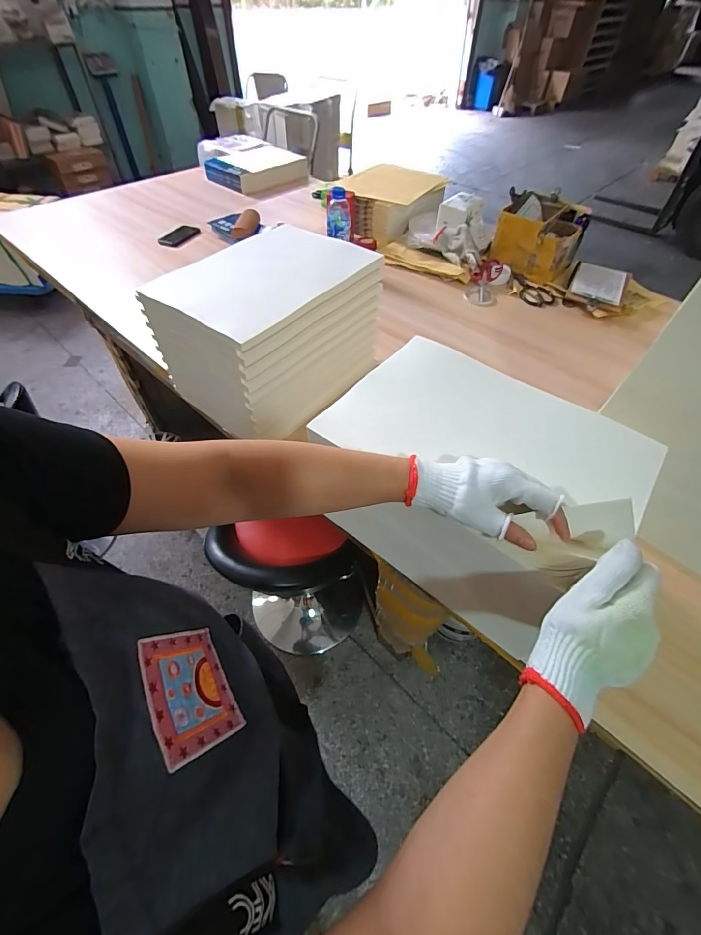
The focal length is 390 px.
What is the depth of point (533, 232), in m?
1.113
